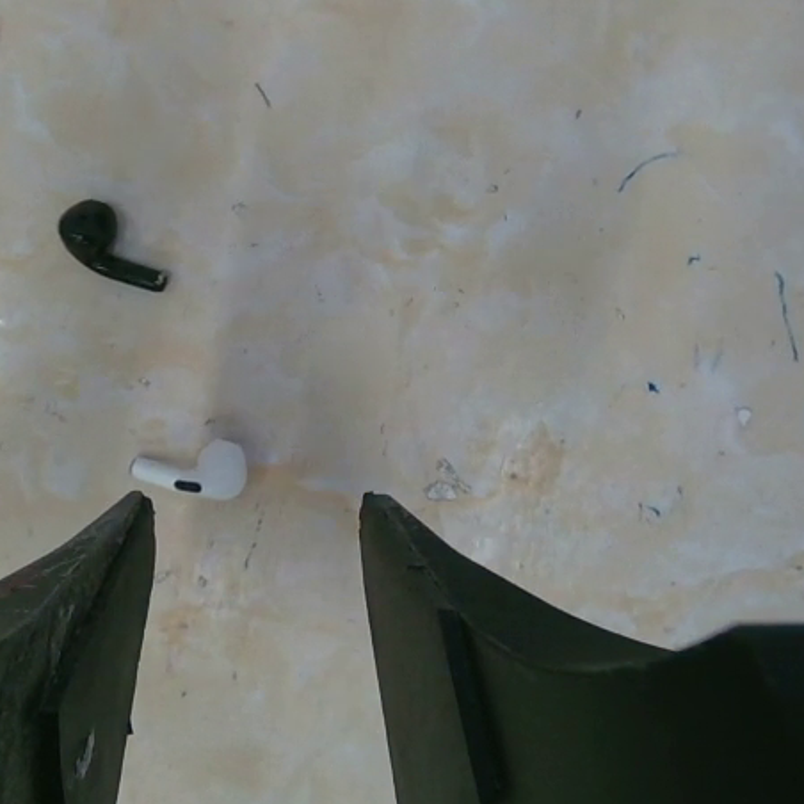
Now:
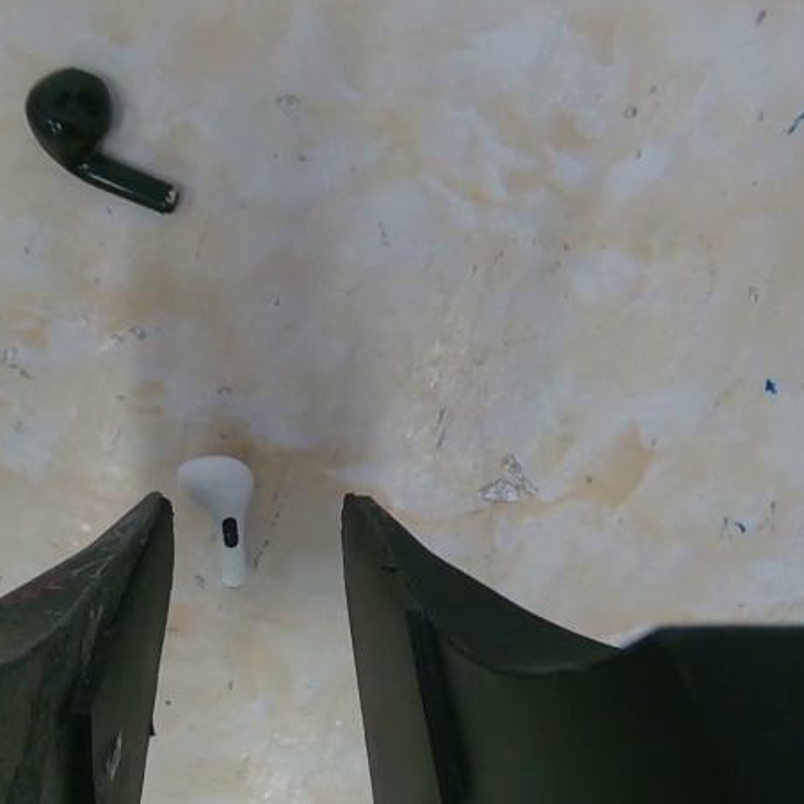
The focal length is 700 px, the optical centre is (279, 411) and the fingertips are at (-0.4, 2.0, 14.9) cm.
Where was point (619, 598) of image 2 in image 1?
[560, 581]
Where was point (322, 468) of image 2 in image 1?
[292, 479]
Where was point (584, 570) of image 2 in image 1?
[524, 556]
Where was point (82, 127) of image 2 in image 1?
[96, 237]
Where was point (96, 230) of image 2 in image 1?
[110, 309]
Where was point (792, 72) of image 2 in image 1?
[611, 148]
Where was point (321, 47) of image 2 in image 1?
[259, 169]
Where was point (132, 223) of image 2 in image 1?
[135, 301]
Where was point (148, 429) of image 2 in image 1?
[154, 456]
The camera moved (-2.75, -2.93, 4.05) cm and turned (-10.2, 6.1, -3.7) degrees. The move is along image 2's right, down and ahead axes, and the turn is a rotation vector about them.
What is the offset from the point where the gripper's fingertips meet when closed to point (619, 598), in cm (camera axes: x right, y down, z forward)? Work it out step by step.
Match in image 1: (560, 581)
Lens distortion: small
Without the rotation = (560, 581) rotated by (10.2, -6.1, 3.7) degrees = (463, 464)
Parallax in x = 463 - 619 = -156 px
Pixels from centre = 463 - 279 = 184 px
Depth = (focal length · move right - pixels from centre · move ahead) / parallax = (700 · (-2.75) - 184 · 4.05) / (-156) = (-1925 - 745.2) / (-156) = -2670.2 / (-156) = 17.1 cm
Right of the camera = (x - centre x) · depth / focal length = (619 - 279) · 17.1 / 700 = 8.3 cm
Down from the camera = (y - centre y) · depth / focal length = (598 - 411) · 17.1 / 700 = 4.6 cm
From the fingertips = (right, down, depth) - fingertips = (8.3, 4.6, 17.1) - (-0.4, 2.0, 14.9) = (8.7, 2.6, 2.2) cm
Between the fingers? no
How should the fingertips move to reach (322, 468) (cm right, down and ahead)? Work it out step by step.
Match in image 1: (292, 479)
Lens distortion: small
Without the rotation = (292, 479) rotated by (10.2, -6.1, 3.7) degrees = (217, 352)
Parallax in y = 352 - 468 = -116 px
Pixels from centre = 352 - 411 = -59 px
Depth = (focal length · move down - pixels from centre · move ahead) / parallax = (700 · (-2.93) - (-59) · 4.05) / (-116) = (-2051 - (-238.95)) / (-116) = -1812.05 / (-116) = 15.6 cm
Right of the camera = (x - centre x) · depth / focal length = (322 - 279) · 15.6 / 700 = 1.0 cm
Down from the camera = (y - centre y) · depth / focal length = (468 - 411) · 15.6 / 700 = 1.3 cm
From the fingertips = (right, down, depth) - fingertips = (1.0, 1.3, 15.6) - (-0.4, 2.0, 14.9) = (1.4, -0.7, 0.7) cm
Between the fingers? maybe
